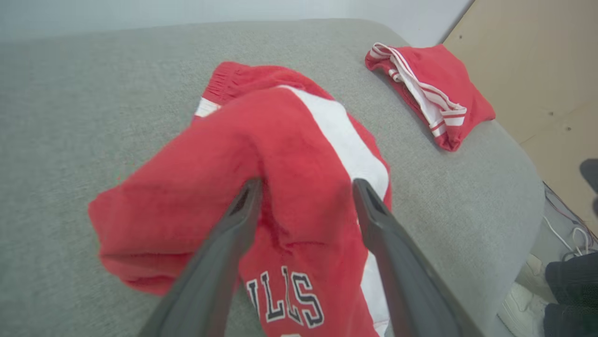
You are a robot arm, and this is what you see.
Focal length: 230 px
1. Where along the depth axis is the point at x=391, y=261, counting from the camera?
The depth is 6.8 cm.
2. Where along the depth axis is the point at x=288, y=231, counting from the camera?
The depth is 11.4 cm.
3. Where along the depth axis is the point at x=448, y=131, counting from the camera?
The depth is 26.5 cm.
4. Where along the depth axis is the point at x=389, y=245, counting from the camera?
The depth is 7.1 cm.
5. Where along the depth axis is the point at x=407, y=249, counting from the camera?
The depth is 6.8 cm.
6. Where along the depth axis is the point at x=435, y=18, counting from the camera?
The depth is 94.0 cm.
